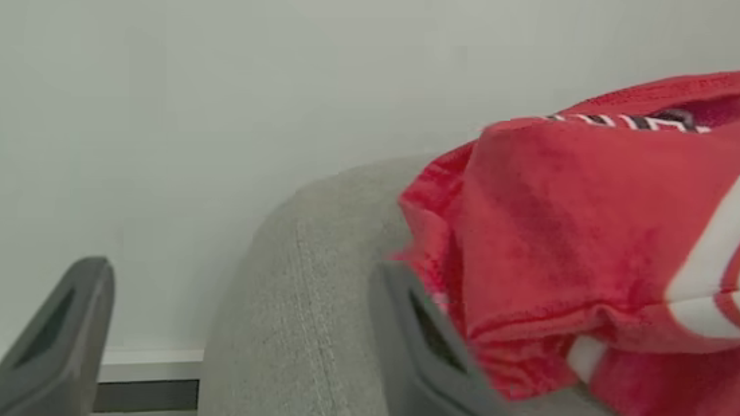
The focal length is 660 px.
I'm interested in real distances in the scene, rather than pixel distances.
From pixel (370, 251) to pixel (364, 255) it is 3 millimetres.
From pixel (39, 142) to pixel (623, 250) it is 383 millimetres.
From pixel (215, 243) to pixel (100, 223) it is 90 millimetres.
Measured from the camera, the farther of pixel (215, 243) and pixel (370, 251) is pixel (215, 243).
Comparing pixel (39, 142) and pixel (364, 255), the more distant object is pixel (39, 142).
